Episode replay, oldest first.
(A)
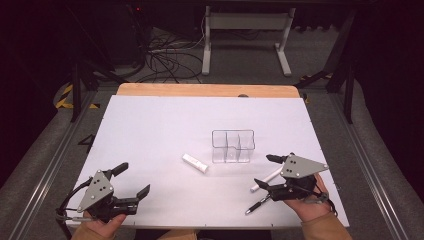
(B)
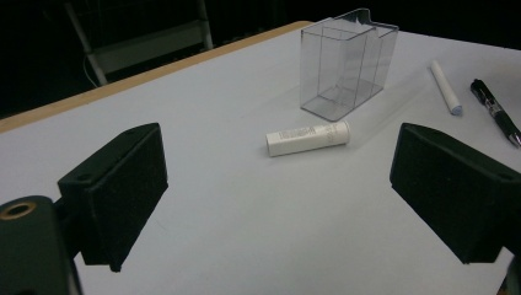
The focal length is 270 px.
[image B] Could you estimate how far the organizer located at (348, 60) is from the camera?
~11.3 inches.
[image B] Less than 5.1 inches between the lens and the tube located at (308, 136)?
No.
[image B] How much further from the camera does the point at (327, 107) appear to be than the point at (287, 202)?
~3.4 inches.
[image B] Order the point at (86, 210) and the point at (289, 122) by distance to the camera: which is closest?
The point at (86, 210).
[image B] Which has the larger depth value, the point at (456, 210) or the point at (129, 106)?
The point at (129, 106).
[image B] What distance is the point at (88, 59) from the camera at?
~61.6 inches.
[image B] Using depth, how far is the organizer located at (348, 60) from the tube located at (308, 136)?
~3.7 inches.
